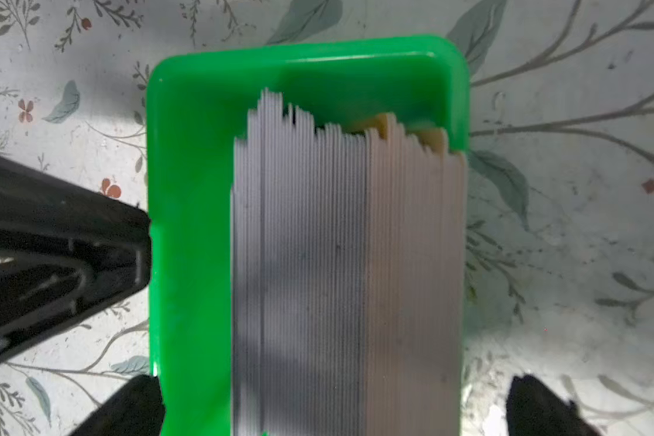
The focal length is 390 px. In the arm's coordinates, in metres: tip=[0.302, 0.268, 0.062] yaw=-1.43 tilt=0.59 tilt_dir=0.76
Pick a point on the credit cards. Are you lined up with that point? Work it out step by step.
Credit cards: pixel (340, 266)
Going straight down, the gripper lands at: (335, 392)
Error right in the picture ≈ 0.002 m
Error up in the picture ≈ 0.029 m
Picture right, in the arm's axes = (cos(yaw), sin(yaw)) = (cos(-1.43), sin(-1.43)) = (0.140, -0.990)
Picture up, in the arm's axes = (-sin(yaw), cos(yaw)) = (0.990, 0.140)
Move = error right * picture right + error up * picture up = 0.002 * (0.140, -0.990) + 0.029 * (0.990, 0.140) = (0.029, 0.002) m
Target = tip + move = (0.302, 0.268) + (0.029, 0.002) = (0.331, 0.270) m
Distance to move = sqrt(0.029^2 + 0.002^2) = 0.029 m
Lined up (within 0.02 m)? 0.029 >= 0.02, so no
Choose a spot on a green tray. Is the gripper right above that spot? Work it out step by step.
Green tray: pixel (192, 256)
Going straight down, the gripper lands at: (335, 392)
Error right in the picture ≈ -0.056 m
Error up in the picture ≈ 0.025 m
Picture right, in the arm's axes = (cos(yaw), sin(yaw)) = (cos(-1.43), sin(-1.43)) = (0.140, -0.990)
Picture up, in the arm's axes = (-sin(yaw), cos(yaw)) = (0.990, 0.140)
Move = error right * picture right + error up * picture up = -0.056 * (0.140, -0.990) + 0.025 * (0.990, 0.140) = (0.017, 0.059) m
Target = tip + move = (0.302, 0.268) + (0.017, 0.059) = (0.319, 0.327) m
Distance to move = sqrt(0.017^2 + 0.059^2) = 0.061 m
Lined up (within 0.02 m)? 0.061 >= 0.02, so no
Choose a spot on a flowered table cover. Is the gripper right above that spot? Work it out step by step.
Flowered table cover: pixel (646, 73)
Going straight down, the gripper lands at: (335, 392)
Error right in the picture ≈ 0.078 m
Error up in the picture ≈ 0.076 m
Picture right, in the arm's axes = (cos(yaw), sin(yaw)) = (cos(-1.43), sin(-1.43)) = (0.140, -0.990)
Picture up, in the arm's axes = (-sin(yaw), cos(yaw)) = (0.990, 0.140)
Move = error right * picture right + error up * picture up = 0.078 * (0.140, -0.990) + 0.076 * (0.990, 0.140) = (0.086, -0.067) m
Target = tip + move = (0.302, 0.268) + (0.086, -0.067) = (0.388, 0.201) m
Distance to move = sqrt(0.086^2 + (-0.067)^2) = 0.109 m
Lined up (within 0.02 m)? 0.109 >= 0.02, so no
